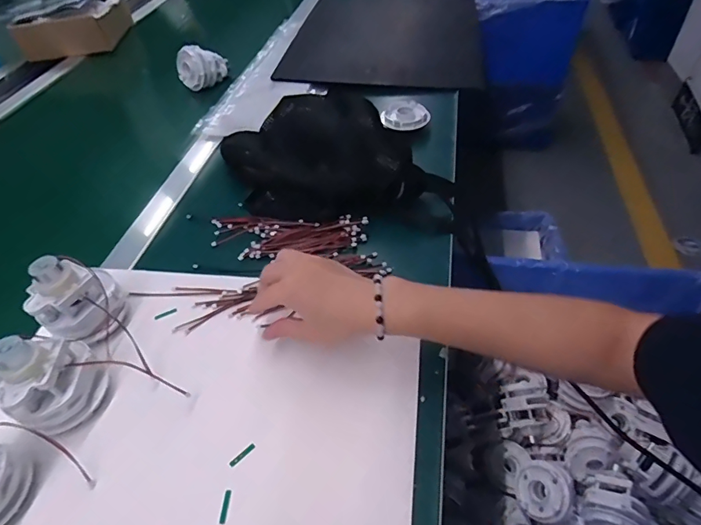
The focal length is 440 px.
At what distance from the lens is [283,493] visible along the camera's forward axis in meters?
0.325

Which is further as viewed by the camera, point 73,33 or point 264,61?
point 73,33

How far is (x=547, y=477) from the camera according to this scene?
568 millimetres

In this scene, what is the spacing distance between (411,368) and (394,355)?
0.058ft

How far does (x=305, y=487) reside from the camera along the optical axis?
1.081ft

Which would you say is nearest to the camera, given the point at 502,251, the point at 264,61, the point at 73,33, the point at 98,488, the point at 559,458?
the point at 98,488

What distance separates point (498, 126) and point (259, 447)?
1.703 meters

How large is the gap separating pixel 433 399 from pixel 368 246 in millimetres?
203

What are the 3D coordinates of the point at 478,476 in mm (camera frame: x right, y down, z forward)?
(185, 310, 628)

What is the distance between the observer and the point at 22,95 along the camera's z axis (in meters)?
0.963

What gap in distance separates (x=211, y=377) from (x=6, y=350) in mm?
148

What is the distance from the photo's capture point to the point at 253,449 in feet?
1.110

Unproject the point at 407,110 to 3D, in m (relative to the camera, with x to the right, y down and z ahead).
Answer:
(0.083, -0.221, 0.631)

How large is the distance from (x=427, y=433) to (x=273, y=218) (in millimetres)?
290

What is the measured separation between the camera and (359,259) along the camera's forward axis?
18.10 inches

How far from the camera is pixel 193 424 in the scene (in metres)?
0.350

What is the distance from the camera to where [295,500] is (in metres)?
0.323

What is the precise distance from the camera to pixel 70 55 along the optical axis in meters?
0.948

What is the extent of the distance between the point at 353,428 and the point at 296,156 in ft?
1.047

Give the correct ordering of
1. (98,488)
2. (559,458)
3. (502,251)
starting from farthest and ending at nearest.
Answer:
(502,251) → (559,458) → (98,488)

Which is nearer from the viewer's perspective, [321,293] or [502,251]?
[321,293]

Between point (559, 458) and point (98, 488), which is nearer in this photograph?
point (98, 488)

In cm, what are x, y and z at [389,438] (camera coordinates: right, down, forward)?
(3.2, 14.2, 35.0)
